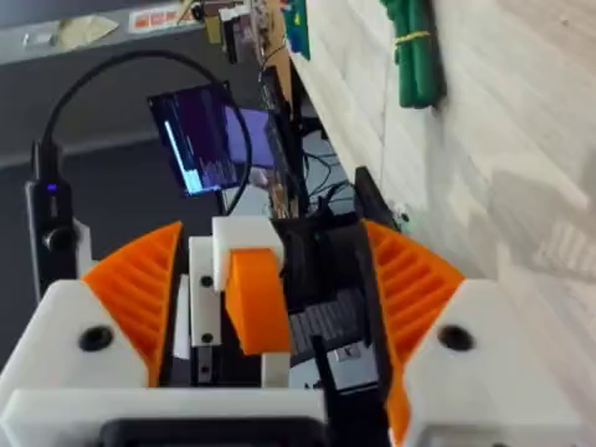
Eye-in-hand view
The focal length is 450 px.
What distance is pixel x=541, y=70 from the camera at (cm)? 22.3 cm
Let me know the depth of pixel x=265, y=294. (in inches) 8.1 in
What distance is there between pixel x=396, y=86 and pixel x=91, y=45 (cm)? 358.9 cm
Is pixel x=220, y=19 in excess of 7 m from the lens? No
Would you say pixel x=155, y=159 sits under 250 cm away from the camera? No
